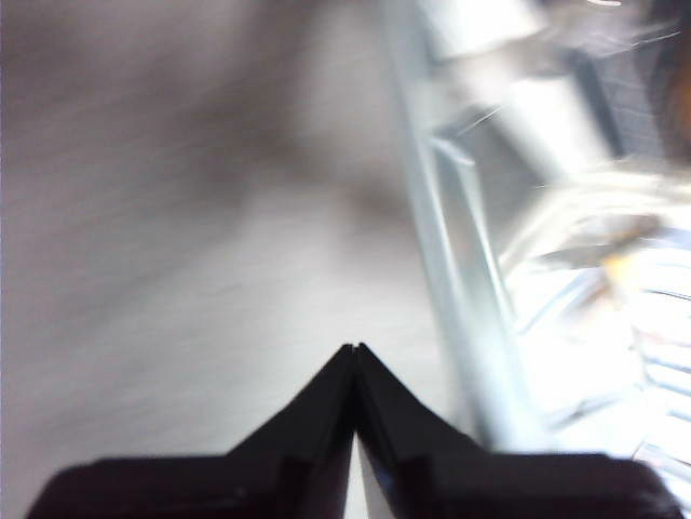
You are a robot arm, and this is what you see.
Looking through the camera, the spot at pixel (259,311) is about 20 cm away.
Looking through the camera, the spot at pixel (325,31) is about 19 cm away.
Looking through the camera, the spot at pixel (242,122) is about 17 cm away.
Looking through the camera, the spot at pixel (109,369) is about 16 cm away.
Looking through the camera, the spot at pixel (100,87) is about 13 cm away.
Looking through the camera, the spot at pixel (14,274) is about 13 cm away.
